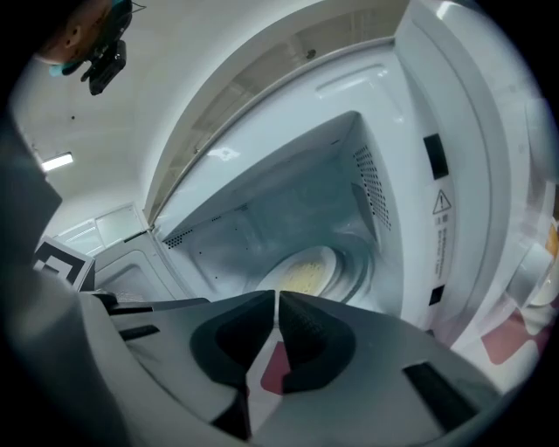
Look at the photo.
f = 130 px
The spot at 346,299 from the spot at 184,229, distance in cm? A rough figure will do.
27 cm
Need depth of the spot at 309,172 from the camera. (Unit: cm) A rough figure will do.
The depth is 29 cm.
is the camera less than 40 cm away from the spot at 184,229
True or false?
True.
